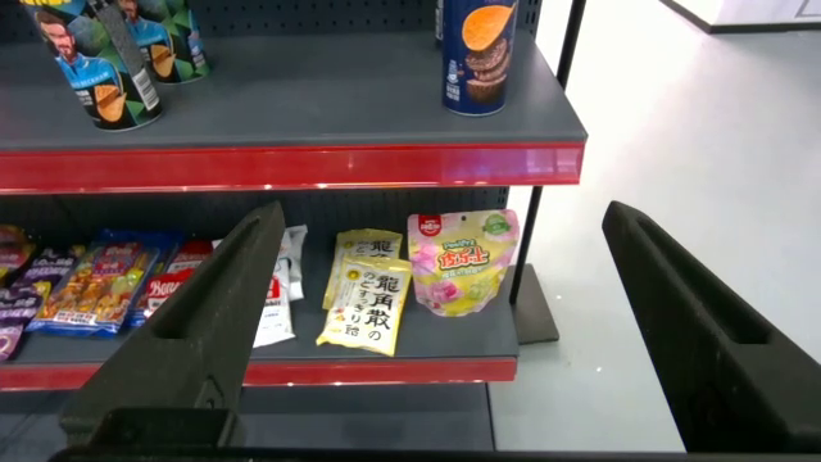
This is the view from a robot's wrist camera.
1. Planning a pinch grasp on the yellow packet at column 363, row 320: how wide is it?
0.120m
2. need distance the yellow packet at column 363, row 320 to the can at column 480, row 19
0.514m
